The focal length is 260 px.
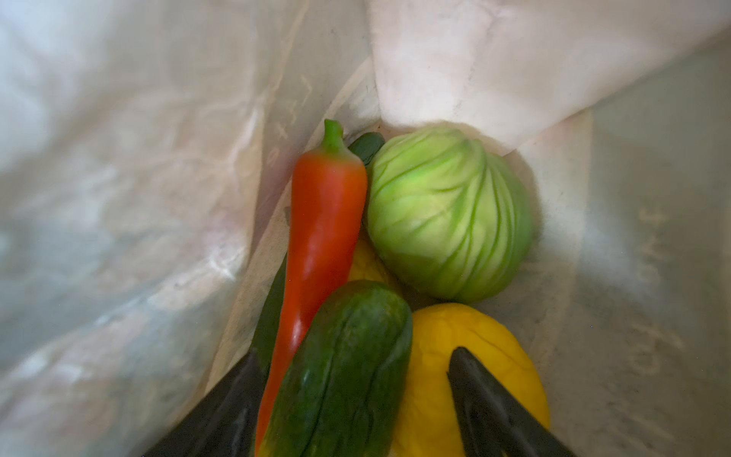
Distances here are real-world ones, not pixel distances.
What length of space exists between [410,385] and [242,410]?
0.059m

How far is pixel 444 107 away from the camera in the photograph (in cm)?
13.0

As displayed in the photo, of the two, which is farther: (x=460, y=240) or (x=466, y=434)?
(x=460, y=240)

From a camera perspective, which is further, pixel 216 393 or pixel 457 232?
pixel 457 232

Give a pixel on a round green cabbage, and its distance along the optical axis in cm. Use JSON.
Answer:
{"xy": [446, 214], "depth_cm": 11.8}

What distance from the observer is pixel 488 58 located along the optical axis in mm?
100

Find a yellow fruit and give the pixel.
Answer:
[474, 347]

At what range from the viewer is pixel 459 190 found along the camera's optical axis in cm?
11.6

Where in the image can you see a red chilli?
[324, 221]

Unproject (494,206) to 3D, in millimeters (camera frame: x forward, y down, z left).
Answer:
(117, -5, -64)

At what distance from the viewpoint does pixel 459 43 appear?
0.100m

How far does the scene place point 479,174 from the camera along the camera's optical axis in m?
0.115

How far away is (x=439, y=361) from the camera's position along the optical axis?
0.325ft

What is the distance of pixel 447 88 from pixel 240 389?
0.457ft

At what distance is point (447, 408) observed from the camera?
0.302 feet

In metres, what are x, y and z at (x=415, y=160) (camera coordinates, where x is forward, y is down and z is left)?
(0.122, -0.025, -0.029)

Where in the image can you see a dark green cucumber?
(348, 364)

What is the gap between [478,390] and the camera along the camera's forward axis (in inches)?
2.93

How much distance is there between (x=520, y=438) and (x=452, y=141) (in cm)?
9.9

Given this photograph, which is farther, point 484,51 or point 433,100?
point 433,100
